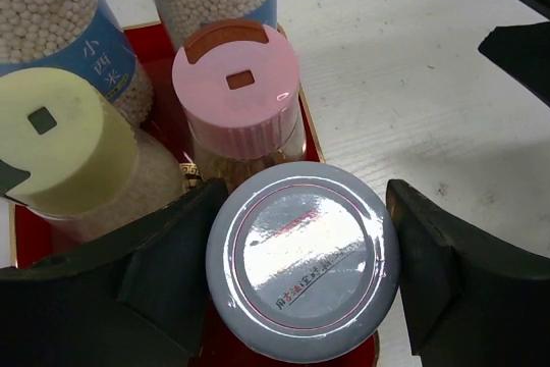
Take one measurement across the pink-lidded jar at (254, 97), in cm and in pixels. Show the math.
Actual size ≈ 4.2 cm
Edges: (187, 116), (299, 85)
Apparent size = √((299 − 187)² + (116 − 85)²) = 116 px
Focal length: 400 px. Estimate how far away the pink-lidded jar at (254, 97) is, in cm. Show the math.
Depth = focal length × actual size / apparent size = 400 × 4.2 / 116 = 14.5 cm
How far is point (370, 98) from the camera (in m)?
0.27
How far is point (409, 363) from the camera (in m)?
0.22
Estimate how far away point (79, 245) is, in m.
0.21
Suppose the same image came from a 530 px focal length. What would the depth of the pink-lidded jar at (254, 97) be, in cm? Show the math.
Depth = focal length × actual size / apparent size = 530 × 4.2 / 116 = 19.2 cm
